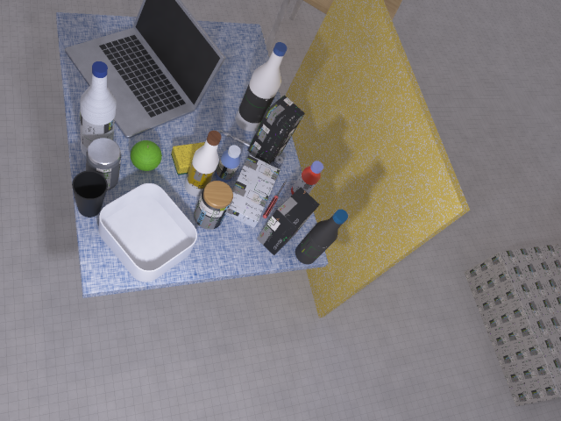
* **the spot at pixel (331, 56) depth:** 1.76 m.
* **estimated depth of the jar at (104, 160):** 1.20 m.
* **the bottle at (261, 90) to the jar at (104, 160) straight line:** 0.43 m.
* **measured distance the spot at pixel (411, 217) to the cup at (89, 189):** 0.82 m.
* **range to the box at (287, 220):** 1.23 m.
